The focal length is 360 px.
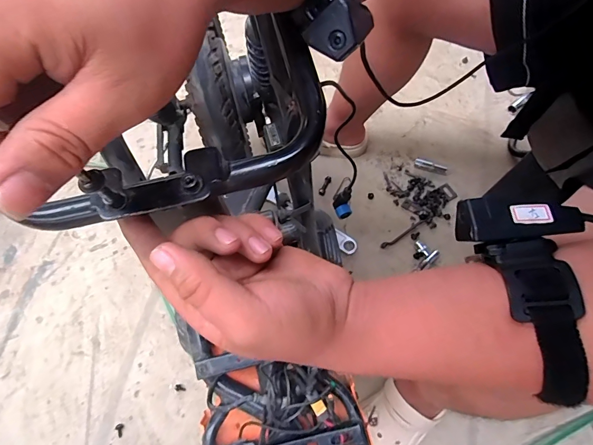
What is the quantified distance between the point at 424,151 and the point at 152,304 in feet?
2.458

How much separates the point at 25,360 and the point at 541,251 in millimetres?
968

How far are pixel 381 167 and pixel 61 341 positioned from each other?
83.7 centimetres

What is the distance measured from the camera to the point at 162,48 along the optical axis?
5.62 inches

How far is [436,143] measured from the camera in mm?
923

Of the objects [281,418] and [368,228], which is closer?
[281,418]

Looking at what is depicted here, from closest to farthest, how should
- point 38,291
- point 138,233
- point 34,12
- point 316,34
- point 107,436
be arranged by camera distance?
point 34,12 < point 138,233 < point 316,34 < point 107,436 < point 38,291

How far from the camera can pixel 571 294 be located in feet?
0.661

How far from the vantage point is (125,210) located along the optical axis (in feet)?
0.642

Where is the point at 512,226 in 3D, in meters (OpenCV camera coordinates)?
(0.138, 0.003, 0.231)

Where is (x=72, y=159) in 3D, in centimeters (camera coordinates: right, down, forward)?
(-8.4, -2.4, 13.6)

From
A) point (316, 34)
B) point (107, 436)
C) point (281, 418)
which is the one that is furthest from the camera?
point (107, 436)

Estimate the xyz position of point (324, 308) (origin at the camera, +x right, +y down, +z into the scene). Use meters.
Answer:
(0.016, 0.049, 0.206)

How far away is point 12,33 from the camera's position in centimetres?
11.6

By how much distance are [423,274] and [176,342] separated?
0.687 meters

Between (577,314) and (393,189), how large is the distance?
0.702 meters

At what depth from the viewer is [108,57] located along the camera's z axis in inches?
5.14

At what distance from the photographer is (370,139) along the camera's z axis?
93.8 centimetres

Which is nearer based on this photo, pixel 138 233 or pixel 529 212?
pixel 138 233

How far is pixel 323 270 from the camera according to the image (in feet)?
0.764

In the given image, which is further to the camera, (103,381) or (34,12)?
(103,381)

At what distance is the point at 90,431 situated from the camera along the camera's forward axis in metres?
0.726

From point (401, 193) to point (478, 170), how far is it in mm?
192
